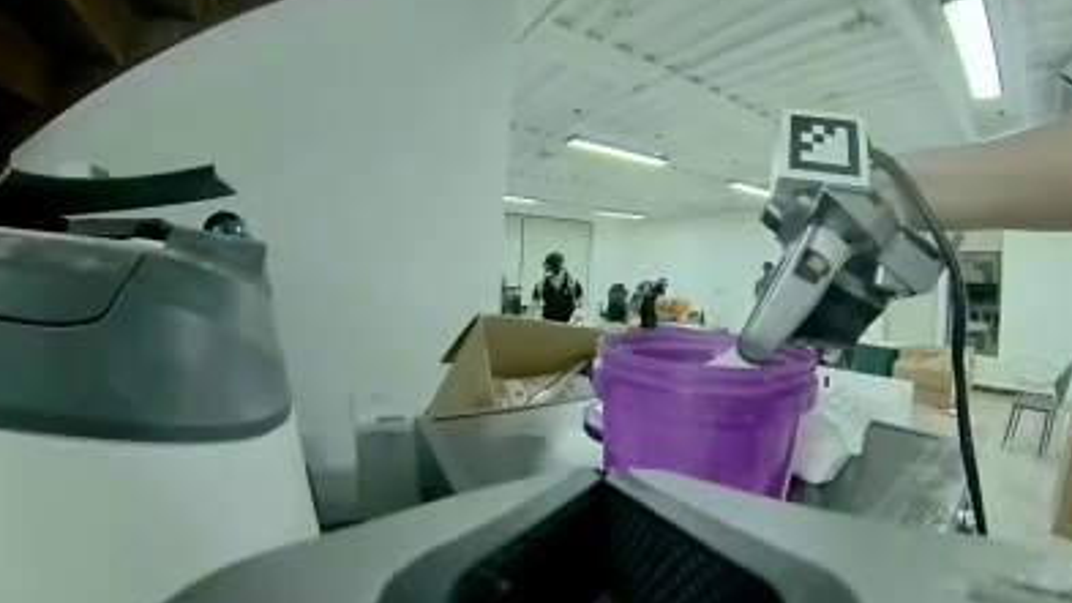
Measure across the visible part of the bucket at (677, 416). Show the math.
True size ≈ 13.5 cm
Opposite edges: (596, 388), (797, 424)
Apparent size = √((797 − 596)² + (424 − 388)²) = 204 px
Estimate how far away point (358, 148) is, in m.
1.23
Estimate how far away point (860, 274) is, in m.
0.27
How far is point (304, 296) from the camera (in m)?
1.14
